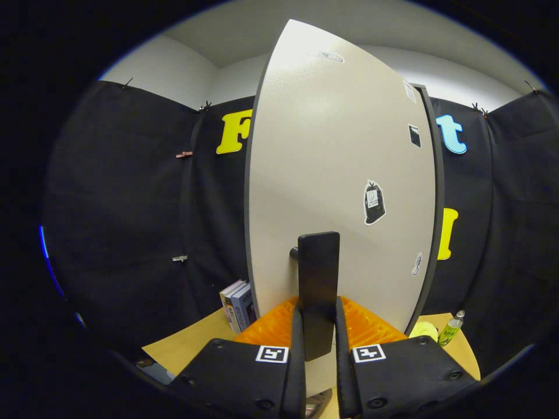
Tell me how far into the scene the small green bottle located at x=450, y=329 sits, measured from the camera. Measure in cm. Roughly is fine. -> 31 cm
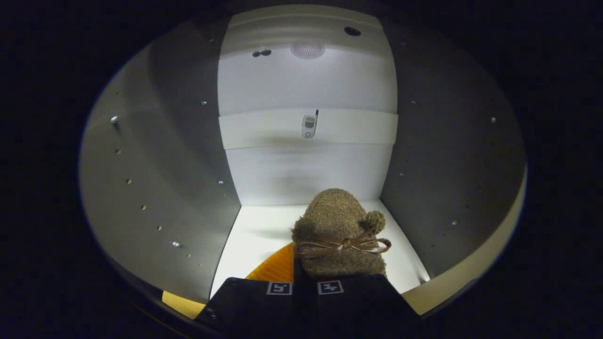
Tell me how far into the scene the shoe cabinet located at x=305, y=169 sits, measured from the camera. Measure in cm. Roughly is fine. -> 30 cm
